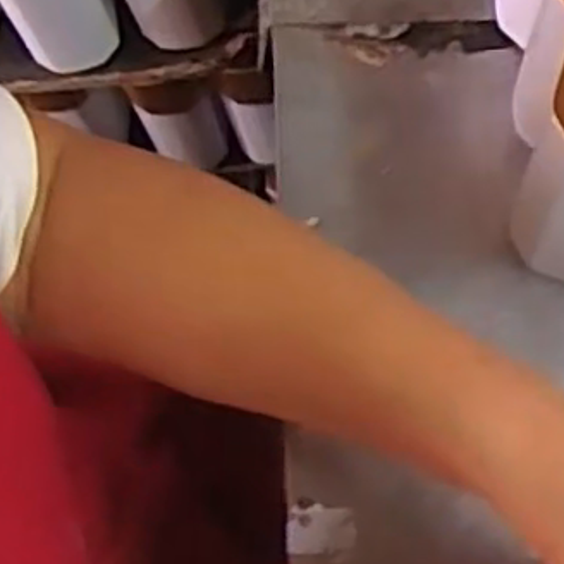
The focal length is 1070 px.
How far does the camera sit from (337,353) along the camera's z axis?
0.996ft

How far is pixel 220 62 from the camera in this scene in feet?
2.09

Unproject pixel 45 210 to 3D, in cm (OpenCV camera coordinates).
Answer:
(-7.5, -2.3, 35.0)

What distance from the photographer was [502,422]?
0.28 metres

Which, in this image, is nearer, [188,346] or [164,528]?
[188,346]

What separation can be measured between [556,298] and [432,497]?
0.09 metres

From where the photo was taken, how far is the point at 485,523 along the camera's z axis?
375mm

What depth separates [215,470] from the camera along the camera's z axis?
48.8cm

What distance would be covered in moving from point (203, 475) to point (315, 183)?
144 millimetres

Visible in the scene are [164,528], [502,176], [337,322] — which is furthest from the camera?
[164,528]

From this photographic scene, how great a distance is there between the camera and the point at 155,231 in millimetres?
335

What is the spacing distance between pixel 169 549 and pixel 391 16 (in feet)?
0.83

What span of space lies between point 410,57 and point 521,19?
0.163 feet

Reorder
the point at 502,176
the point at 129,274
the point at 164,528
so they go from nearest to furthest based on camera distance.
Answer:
the point at 129,274 < the point at 502,176 < the point at 164,528

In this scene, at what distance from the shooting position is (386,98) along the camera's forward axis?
17.48 inches

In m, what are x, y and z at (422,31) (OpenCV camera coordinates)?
(0.060, -0.108, 0.453)

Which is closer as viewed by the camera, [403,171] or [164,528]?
[403,171]

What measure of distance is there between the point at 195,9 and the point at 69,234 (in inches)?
13.03

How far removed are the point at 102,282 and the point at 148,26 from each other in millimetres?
334

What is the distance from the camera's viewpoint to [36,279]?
1.164ft

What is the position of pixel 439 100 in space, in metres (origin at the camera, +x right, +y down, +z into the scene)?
(0.066, -0.076, 0.442)

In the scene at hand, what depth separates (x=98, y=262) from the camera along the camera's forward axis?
0.34 m

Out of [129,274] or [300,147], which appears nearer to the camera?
[129,274]
